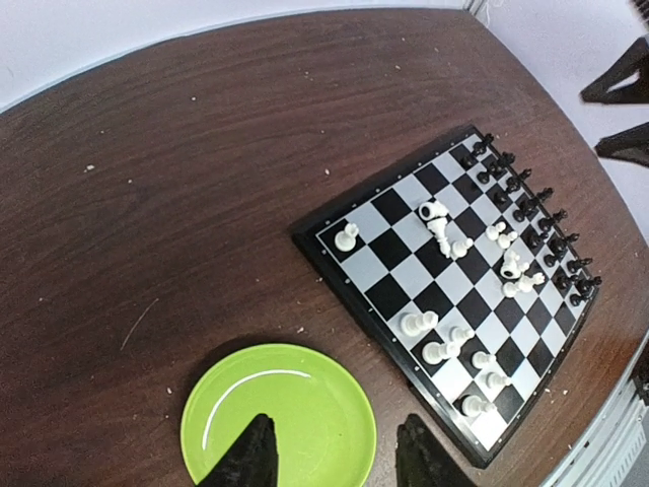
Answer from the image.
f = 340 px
Camera distance of the surface at (514, 81)? Give it in millimeters.
=> 503 mm.
Camera distance of the surface at (430, 357)? Give it in millimeters.
=> 269 mm.
Camera distance of the surface at (115, 275)? Give it in millimeters.
=> 259 mm.
Camera distance of the surface at (608, 331)? Give it in millimeters.
=> 358 mm.
Camera distance of the surface at (126, 430)? Give it in millimeters.
=> 217 mm.
Camera distance of the surface at (506, 424)? Give it in millimeters.
=> 268 mm.
What is the depth value of the surface at (525, 210)? Give it in millimeters.
=> 359 mm.
